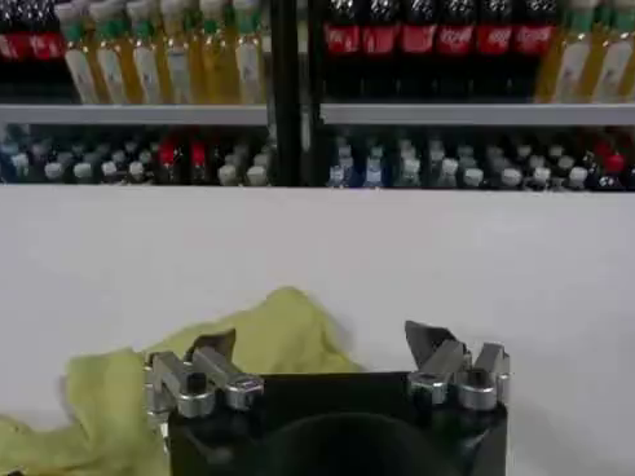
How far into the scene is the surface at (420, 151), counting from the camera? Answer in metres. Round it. 1.06 metres
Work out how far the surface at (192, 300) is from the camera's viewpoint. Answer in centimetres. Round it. 29 centimetres
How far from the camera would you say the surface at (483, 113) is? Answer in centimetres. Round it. 85 centimetres
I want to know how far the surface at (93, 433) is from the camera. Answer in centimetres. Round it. 21 centimetres
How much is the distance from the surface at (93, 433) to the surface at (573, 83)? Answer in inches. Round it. 38 inches
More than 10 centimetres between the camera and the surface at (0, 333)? yes
